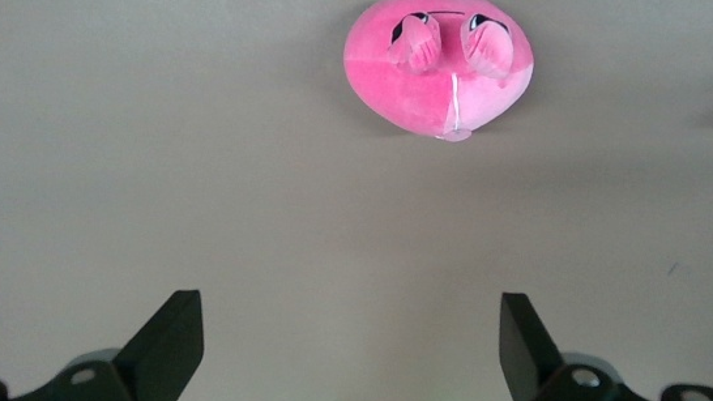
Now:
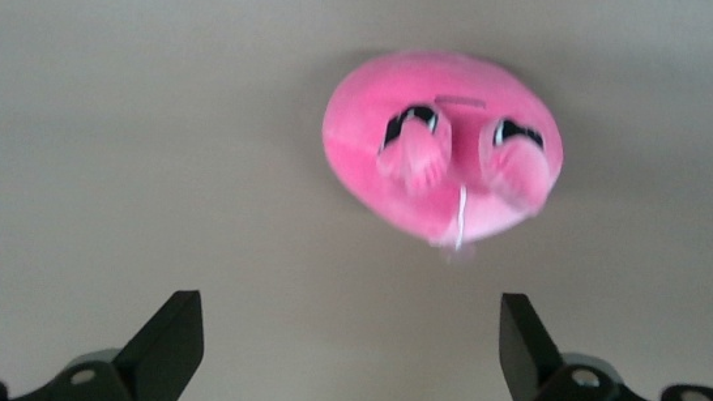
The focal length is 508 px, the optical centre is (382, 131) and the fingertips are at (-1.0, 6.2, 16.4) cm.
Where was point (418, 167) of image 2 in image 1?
[416, 46]
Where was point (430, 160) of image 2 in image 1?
[424, 40]
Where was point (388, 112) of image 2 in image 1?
[392, 25]
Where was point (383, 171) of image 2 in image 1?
[392, 64]
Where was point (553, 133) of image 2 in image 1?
[521, 37]
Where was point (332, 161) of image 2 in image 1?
[353, 81]
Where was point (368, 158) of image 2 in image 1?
[381, 66]
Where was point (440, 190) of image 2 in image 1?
[437, 79]
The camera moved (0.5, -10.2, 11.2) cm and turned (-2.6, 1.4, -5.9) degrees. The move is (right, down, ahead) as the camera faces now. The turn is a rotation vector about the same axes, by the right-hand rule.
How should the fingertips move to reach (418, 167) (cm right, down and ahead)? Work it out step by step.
Match in image 1: (416, 46)
Lens distortion: small
Corrected for the turn = (416, 46) rotated by (2.6, -1.4, 5.9) degrees = (414, 26)
Disparity in y = 26 - 167 = -141 px
Pixels from centre = 26 - 131 = -105 px
Depth = (focal length * move down - pixels from centre * move ahead) / disparity = (508 * (-10.2) - (-105) * 11.2) / (-141) = (-5181.6 - (-1176)) / (-141) = -4005.6 / (-141) = 28.4 cm
Right of the camera = (x - centre x) * depth / focal length = (418 - 382) * 28.4 / 508 = 2.0 cm
Down from the camera = (y - centre y) * depth / focal length = (167 - 131) * 28.4 / 508 = 2.0 cm
From the fingertips = (right, down, depth) - fingertips = (2.0, 2.0, 28.4) - (-1.0, 6.2, 16.4) = (3.0, -4.2, 12.0) cm
Between the fingers? no
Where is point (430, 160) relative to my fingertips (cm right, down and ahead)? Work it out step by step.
Match in image 1: (424, 40)
Lens distortion: small
Corrected for the turn = (424, 40) rotated by (2.6, -1.4, 5.9) degrees = (422, 20)
Disparity in y = 20 - 160 = -140 px
Pixels from centre = 20 - 131 = -111 px
Depth = (focal length * move down - pixels from centre * move ahead) / disparity = (508 * (-10.2) - (-111) * 11.2) / (-140) = (-5181.6 - (-1243.2)) / (-140) = -3938.4 / (-140) = 28.1 cm
Right of the camera = (x - centre x) * depth / focal length = (430 - 382) * 28.1 / 508 = 2.7 cm
Down from the camera = (y - centre y) * depth / focal length = (160 - 131) * 28.1 / 508 = 1.6 cm
From the fingertips = (right, down, depth) - fingertips = (2.7, 1.6, 28.1) - (-1.0, 6.2, 16.4) = (3.7, -4.6, 11.7) cm
Between the fingers? no
